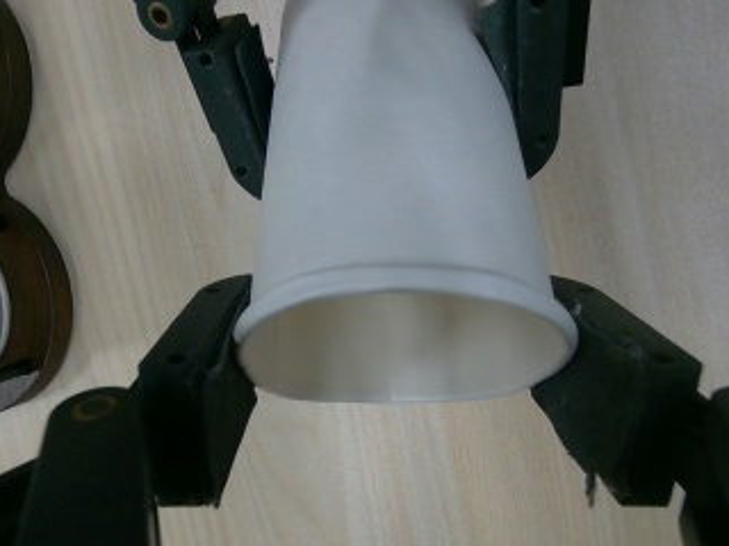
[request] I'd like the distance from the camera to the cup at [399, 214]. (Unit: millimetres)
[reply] 62
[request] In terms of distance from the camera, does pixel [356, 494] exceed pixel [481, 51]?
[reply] Yes
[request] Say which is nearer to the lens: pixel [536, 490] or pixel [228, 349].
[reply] pixel [228, 349]
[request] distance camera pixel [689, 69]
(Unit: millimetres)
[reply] 160
